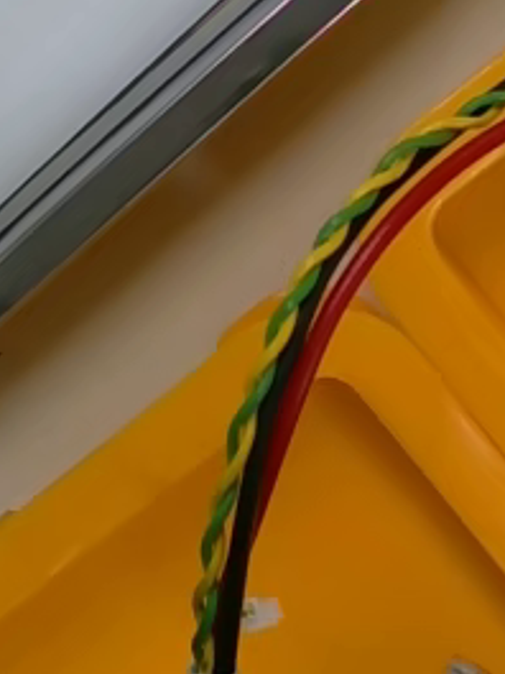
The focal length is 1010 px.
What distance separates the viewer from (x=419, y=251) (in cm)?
20.1

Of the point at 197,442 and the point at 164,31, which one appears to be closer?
the point at 197,442

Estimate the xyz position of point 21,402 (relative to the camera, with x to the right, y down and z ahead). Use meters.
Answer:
(-0.064, 0.018, 0.282)

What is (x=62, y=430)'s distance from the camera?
283 mm

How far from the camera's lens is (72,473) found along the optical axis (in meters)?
0.214

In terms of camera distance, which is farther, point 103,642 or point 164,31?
point 103,642

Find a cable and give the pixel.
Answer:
(294,356)

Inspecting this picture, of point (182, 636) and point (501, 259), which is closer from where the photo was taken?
point (501, 259)

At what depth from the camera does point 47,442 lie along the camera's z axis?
284mm

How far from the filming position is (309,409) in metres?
0.276

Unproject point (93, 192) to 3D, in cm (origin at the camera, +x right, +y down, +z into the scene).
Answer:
(-3.7, -3.4, 23.4)

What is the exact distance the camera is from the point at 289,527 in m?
0.283

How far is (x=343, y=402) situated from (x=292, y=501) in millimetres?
31

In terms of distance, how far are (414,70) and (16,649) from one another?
0.643 ft

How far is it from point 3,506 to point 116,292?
0.232ft

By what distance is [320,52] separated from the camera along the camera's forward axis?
0.845 ft

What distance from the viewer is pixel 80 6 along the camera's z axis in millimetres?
253

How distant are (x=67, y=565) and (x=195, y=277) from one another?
0.284 ft
